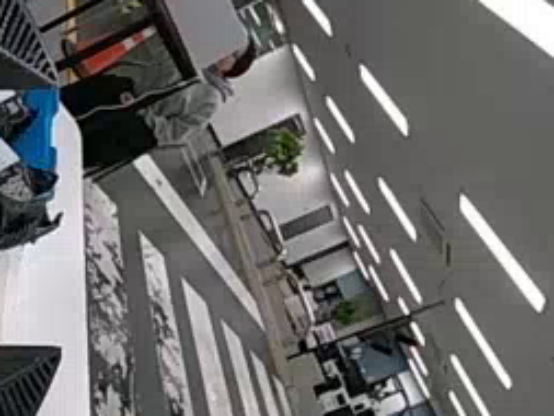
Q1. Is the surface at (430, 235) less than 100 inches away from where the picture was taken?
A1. No

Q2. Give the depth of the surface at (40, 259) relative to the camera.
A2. Approx. 601 millimeters

